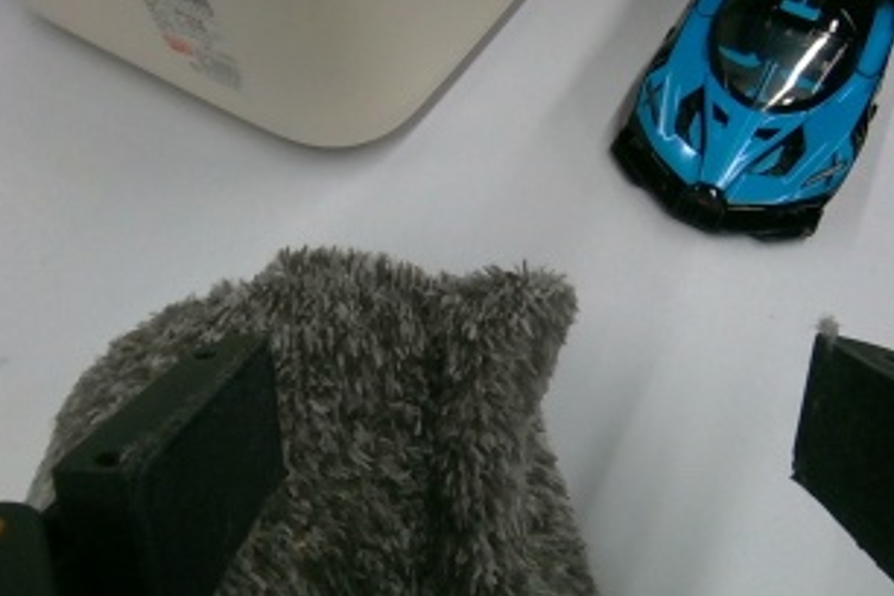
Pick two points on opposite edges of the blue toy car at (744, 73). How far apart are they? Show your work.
True size ≈ 6.6 cm
Edge pixels: (664, 42), (869, 121)
Size in the image = √((869 − 664)² + (121 − 42)²) = 220 px
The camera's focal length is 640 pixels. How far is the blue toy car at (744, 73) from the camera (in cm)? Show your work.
Depth = focal length × true size / size in the image = 640 × 6.6 / 220 = 19.2 cm
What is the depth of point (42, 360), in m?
0.177
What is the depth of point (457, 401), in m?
0.129
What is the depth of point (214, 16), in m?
0.159
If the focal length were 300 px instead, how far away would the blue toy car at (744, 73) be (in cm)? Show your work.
Depth = focal length × true size / size in the image = 300 × 6.6 / 220 = 9.0 cm
